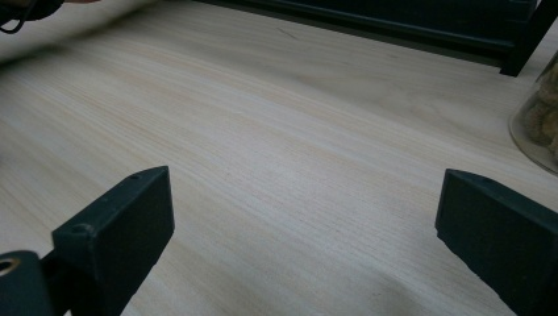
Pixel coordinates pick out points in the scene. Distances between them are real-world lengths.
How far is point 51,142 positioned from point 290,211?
15.5 cm

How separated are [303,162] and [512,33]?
0.18 metres

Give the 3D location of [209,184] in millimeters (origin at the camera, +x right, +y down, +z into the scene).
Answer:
(-35, 14, 146)

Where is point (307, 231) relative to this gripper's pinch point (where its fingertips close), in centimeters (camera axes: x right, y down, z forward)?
(0.4, 2.6, 1.4)

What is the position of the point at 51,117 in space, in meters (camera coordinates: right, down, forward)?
(-0.154, -0.027, 0.192)

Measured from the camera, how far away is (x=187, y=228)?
0.430 ft

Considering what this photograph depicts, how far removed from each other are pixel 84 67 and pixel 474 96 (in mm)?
290

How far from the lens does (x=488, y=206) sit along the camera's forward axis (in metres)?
0.07

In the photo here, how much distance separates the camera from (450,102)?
17.7cm

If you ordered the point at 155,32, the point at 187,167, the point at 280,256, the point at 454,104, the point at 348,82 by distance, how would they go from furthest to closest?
the point at 155,32 → the point at 348,82 → the point at 454,104 → the point at 187,167 → the point at 280,256

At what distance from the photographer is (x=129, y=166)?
15.8 cm

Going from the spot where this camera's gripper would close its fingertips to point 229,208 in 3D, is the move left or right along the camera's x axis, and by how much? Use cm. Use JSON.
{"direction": "left", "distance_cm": 3.2}

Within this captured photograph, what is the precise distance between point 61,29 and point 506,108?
1.275 ft

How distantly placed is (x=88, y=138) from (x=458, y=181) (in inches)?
7.63

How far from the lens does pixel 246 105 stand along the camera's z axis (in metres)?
0.19

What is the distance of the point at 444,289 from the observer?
0.11 m

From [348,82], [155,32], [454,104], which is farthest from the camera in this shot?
[155,32]

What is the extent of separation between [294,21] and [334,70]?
3.46 inches

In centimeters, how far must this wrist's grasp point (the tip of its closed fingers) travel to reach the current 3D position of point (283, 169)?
3.8

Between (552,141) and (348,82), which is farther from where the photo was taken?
(348,82)

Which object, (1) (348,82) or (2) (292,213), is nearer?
(2) (292,213)

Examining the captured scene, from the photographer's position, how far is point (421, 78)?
19.4 cm

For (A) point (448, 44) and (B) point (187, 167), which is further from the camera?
(A) point (448, 44)

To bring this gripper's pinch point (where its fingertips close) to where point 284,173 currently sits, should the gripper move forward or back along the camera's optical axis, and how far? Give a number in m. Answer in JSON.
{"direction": "forward", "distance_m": 0.036}

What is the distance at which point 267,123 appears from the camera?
0.572ft

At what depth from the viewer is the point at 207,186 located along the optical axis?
146 millimetres

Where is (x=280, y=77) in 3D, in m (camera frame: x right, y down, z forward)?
(0.002, -0.058, 0.206)
